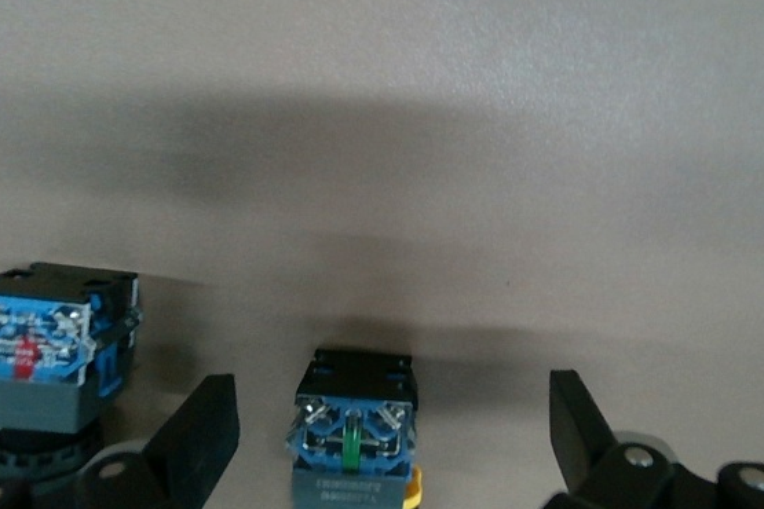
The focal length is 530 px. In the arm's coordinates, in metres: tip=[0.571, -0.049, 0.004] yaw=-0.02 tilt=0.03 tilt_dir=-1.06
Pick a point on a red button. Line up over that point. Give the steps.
Red button: at (46, 344)
Going straight down, the gripper lands at: (393, 381)
Error right in the picture ≈ -0.095 m
Error up in the picture ≈ 0.020 m
Picture right, in the arm's axes = (cos(yaw), sin(yaw)) = (cos(-0.02), sin(-0.02)) = (1.000, -0.020)
Picture up, in the arm's axes = (-sin(yaw), cos(yaw)) = (0.020, 1.000)
Move = error right × picture right + error up × picture up = -0.095 × (1.000, -0.020) + 0.020 × (0.020, 1.000) = (-0.095, 0.022) m
Target = tip + move = (0.571, -0.049) + (-0.095, 0.022) = (0.476, -0.027) m
Distance to move = √((-0.095)² + 0.022²) = 0.098 m
Lined up already (within 0.02 m)? 0.098 ≥ 0.02, so no
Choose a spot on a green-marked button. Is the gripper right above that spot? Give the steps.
Green-marked button: at (350, 439)
Going straight down, the gripper lands at: (393, 381)
Error right in the picture ≈ -0.013 m
Error up in the picture ≈ -0.011 m
Picture right, in the arm's axes = (cos(yaw), sin(yaw)) = (cos(-0.02), sin(-0.02)) = (1.000, -0.020)
Picture up, in the arm's axes = (-sin(yaw), cos(yaw)) = (0.020, 1.000)
Move = error right × picture right + error up × picture up = -0.013 × (1.000, -0.020) + (-0.011) × (0.020, 1.000) = (-0.013, -0.011) m
Target = tip + move = (0.571, -0.049) + (-0.013, -0.011) = (0.558, -0.060) m
Distance to move = √((-0.013)² + (-0.011)²) = 0.017 m
Lined up (within 0.02 m)? 0.017 < 0.02, so yes
